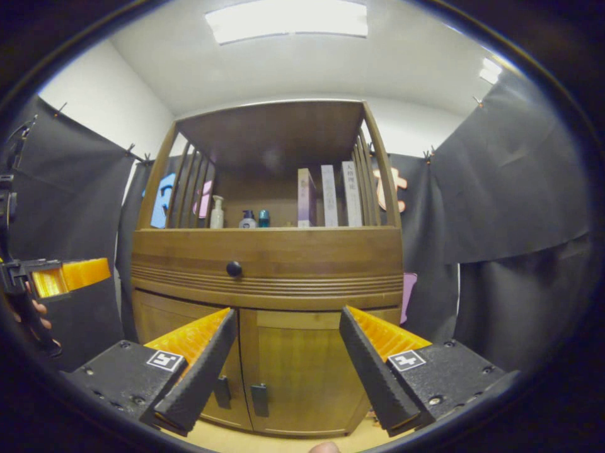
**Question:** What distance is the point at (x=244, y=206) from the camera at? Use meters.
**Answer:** 0.757

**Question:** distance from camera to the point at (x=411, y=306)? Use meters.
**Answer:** 0.832

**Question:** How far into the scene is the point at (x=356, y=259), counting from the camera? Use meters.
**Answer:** 0.306

